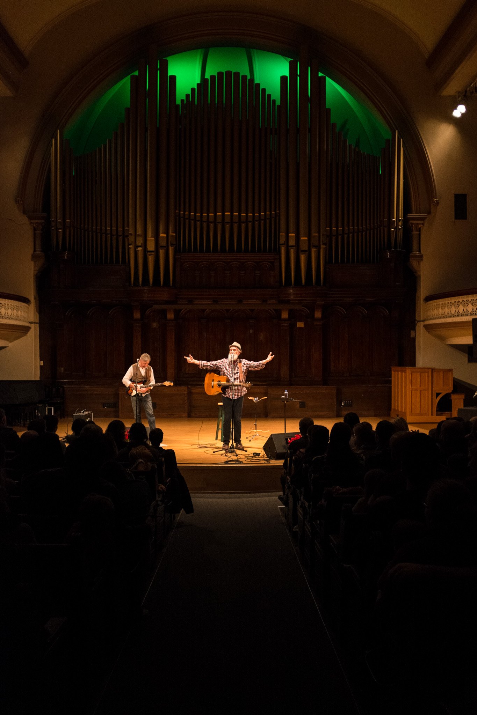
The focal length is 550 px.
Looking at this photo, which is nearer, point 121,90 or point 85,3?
point 85,3

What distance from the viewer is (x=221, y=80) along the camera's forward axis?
38.7 feet

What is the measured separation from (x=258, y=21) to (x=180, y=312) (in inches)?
259

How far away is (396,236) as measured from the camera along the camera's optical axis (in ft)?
38.2

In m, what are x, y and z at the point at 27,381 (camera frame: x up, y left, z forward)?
(-0.46, 4.08, 10.57)

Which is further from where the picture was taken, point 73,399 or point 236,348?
point 73,399

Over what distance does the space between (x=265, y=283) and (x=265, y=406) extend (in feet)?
8.74

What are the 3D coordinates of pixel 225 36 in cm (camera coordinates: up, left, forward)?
(713, 28, 1212)

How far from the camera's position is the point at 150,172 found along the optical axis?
11.5 meters

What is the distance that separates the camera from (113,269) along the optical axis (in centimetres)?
1194

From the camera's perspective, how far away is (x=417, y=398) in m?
10.5

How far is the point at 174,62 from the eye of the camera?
12859mm

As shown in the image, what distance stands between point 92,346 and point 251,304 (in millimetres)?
3686

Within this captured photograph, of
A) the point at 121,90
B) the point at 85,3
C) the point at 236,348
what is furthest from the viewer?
the point at 121,90

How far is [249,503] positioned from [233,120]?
897cm

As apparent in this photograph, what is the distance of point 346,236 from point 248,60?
16.2 ft

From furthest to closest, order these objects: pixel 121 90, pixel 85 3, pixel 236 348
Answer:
1. pixel 121 90
2. pixel 85 3
3. pixel 236 348

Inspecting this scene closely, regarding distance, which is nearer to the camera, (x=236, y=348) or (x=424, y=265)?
(x=236, y=348)

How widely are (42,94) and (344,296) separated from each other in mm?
7678

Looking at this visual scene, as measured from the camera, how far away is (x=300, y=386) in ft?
38.9

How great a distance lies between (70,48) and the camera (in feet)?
37.7

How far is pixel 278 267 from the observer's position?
1177cm

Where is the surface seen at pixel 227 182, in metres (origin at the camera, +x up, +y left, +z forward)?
(3.73, 0.23, 11.65)
